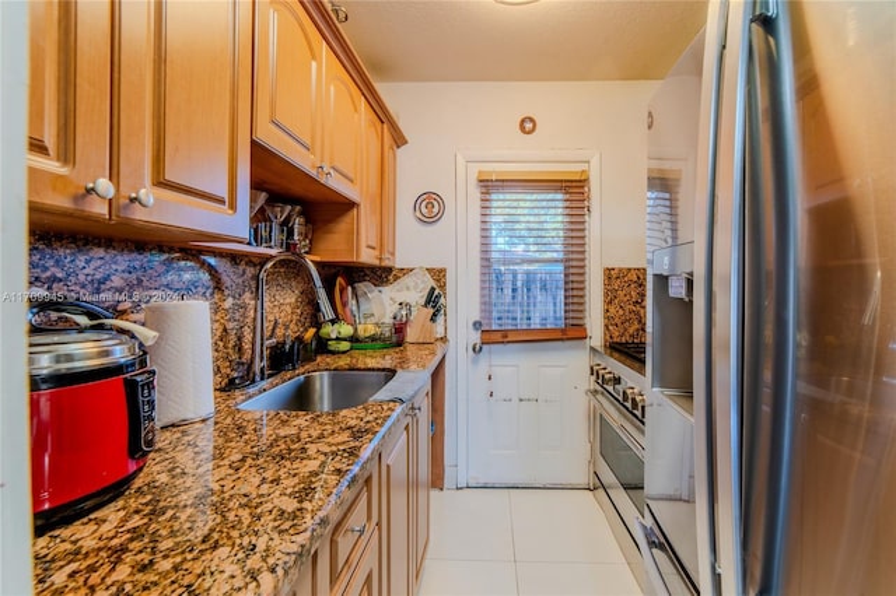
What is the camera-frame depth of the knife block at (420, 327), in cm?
238.1
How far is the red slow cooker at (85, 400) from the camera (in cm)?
56.4
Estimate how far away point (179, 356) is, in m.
0.931
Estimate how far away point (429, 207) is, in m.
2.457
